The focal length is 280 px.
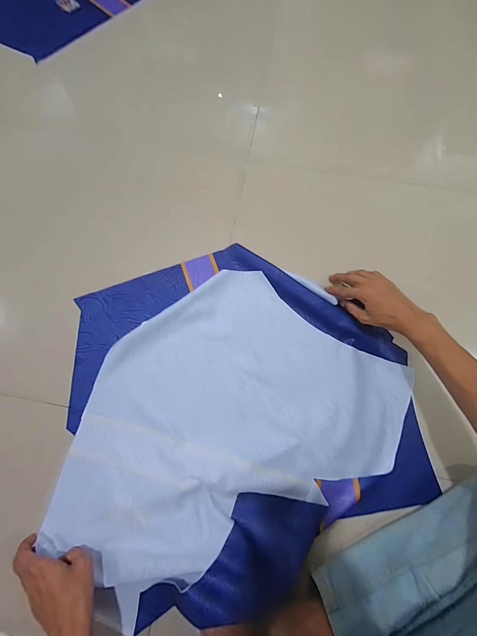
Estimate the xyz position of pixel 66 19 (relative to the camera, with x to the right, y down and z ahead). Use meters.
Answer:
(-0.478, -0.829, 0.772)

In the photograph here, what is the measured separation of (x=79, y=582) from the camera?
1.240 feet

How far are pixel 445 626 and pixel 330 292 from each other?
494 mm

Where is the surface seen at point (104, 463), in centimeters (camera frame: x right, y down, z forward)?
(-22.1, 24.0, 47.1)

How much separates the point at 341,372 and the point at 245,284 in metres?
0.248

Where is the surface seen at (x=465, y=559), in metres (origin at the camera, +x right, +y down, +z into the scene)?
(0.304, 0.323, 0.379)

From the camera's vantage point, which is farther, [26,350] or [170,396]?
[26,350]

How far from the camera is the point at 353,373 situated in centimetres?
52.1

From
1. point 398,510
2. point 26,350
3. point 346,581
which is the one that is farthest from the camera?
point 26,350

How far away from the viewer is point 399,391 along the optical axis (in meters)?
0.514

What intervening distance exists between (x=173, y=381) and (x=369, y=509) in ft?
1.275

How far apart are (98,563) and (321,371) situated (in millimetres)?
457

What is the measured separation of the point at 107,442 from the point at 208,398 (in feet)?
0.598

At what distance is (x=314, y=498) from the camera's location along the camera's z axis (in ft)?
1.530

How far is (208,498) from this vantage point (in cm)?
46.3

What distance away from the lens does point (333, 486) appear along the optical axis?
47.0 cm

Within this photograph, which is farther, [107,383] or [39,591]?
[107,383]

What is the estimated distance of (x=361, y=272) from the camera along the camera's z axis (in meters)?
0.525

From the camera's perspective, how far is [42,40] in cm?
75.6

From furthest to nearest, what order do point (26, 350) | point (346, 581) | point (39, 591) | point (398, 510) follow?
1. point (26, 350)
2. point (398, 510)
3. point (346, 581)
4. point (39, 591)

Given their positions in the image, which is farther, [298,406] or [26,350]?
[26,350]

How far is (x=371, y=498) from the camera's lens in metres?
0.465

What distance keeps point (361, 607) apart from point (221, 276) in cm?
55.1
